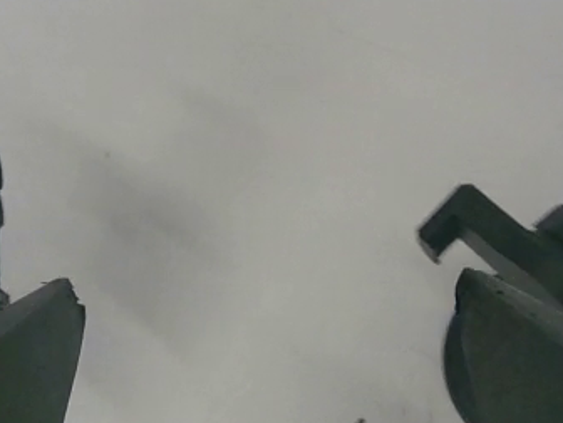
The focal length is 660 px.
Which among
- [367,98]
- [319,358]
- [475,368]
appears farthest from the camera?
[367,98]

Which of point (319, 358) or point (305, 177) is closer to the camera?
point (319, 358)

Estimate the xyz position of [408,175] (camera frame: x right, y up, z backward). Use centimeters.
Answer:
(8.5, 2.4, -43.9)

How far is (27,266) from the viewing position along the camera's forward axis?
51.1 centimetres

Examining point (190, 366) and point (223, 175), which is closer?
point (190, 366)

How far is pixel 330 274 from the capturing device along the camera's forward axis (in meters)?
0.430

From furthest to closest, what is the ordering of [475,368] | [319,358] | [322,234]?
[322,234]
[319,358]
[475,368]

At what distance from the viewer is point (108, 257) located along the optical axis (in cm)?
49.0

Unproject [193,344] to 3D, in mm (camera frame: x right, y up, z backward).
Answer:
(-60, -90, -442)

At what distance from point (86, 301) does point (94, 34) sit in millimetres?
248

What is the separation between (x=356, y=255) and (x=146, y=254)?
157mm

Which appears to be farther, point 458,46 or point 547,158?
point 458,46

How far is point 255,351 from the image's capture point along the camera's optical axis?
0.427 metres

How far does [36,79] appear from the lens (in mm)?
586

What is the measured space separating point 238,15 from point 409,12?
0.141 meters

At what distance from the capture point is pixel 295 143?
18.75 inches

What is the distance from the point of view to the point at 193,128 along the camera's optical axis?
51.1 cm

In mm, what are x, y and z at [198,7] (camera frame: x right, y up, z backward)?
(-71, 173, -556)

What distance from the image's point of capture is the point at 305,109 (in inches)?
19.07

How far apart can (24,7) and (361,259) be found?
428 millimetres

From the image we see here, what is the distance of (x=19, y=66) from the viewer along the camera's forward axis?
600 millimetres

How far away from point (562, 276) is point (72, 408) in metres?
0.368

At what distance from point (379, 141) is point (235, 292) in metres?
0.144
